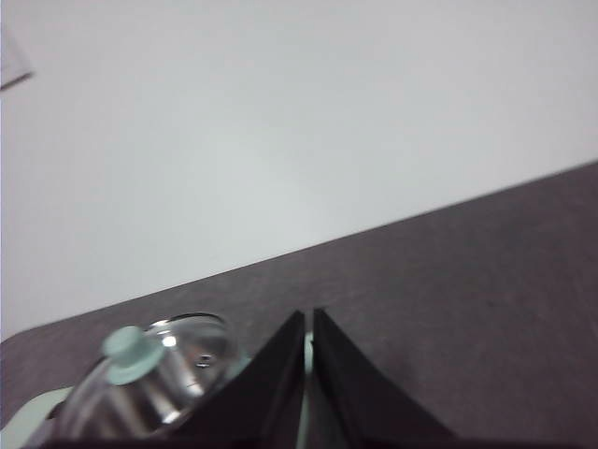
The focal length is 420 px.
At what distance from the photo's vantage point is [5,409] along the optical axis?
2.255 feet

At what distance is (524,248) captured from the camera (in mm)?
559

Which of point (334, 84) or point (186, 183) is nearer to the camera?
point (334, 84)

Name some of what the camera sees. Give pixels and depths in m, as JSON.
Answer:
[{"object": "lid knob", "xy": [131, 352], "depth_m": 0.332}]

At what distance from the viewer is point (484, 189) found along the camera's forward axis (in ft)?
2.392

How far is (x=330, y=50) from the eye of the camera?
66.5 cm

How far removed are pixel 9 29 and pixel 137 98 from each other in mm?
240

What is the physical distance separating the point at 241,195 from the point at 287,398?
2.355 feet

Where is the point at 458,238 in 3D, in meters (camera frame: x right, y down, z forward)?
(0.231, 0.024, 0.641)

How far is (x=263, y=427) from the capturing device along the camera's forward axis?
0.226 ft

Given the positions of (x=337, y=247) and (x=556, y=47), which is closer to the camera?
(x=556, y=47)

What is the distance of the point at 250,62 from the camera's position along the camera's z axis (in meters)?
0.686

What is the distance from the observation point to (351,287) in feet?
2.065

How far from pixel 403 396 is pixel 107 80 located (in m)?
0.794

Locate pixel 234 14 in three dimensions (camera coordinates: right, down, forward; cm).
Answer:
(-11.3, -32.5, 66.0)

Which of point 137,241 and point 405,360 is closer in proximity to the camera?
point 405,360

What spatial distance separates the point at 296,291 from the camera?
2.232 ft

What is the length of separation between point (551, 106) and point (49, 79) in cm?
83.8
